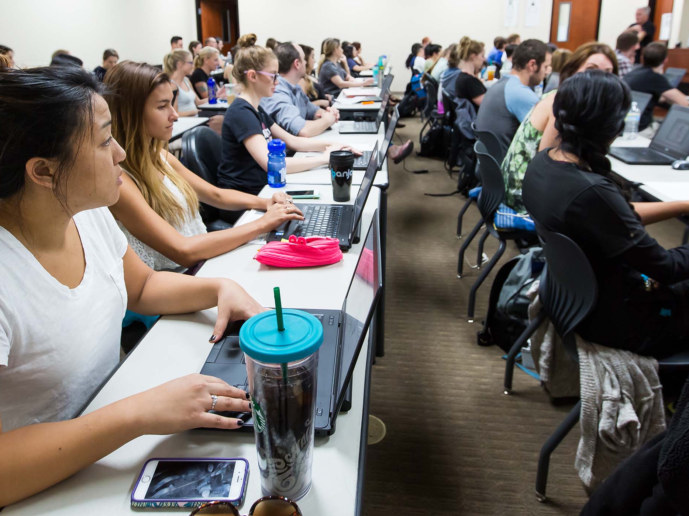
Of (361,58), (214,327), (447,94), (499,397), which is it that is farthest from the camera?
(361,58)

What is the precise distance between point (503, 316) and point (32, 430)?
1.91 metres

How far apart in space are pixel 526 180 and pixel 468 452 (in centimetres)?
93

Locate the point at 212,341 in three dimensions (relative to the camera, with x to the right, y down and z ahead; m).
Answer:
(-0.26, 0.17, 1.13)

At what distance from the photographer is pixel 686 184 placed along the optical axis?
95.4 inches

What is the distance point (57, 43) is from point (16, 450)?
7317 millimetres

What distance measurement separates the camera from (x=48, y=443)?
2.53ft

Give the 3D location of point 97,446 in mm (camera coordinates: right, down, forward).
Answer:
(-349, 267, 791)

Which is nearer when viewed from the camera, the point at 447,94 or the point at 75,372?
the point at 75,372

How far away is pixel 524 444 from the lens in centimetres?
198

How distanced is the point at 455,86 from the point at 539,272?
3.11 meters

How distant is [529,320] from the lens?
6.96ft

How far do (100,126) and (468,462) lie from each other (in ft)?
5.07

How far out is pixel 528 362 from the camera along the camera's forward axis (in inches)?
94.7

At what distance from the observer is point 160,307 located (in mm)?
1279

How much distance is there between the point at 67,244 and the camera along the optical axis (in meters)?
1.04

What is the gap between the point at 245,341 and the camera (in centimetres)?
64

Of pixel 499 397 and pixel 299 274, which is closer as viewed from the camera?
pixel 299 274

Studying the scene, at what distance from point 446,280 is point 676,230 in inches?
73.6

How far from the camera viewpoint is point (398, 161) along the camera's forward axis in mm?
3021

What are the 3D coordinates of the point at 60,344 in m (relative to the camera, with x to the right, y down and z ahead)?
(-0.48, 0.15, 0.94)

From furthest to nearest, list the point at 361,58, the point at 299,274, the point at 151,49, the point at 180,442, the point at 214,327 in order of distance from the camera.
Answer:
the point at 361,58
the point at 151,49
the point at 299,274
the point at 214,327
the point at 180,442

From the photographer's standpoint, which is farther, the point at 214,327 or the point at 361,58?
the point at 361,58
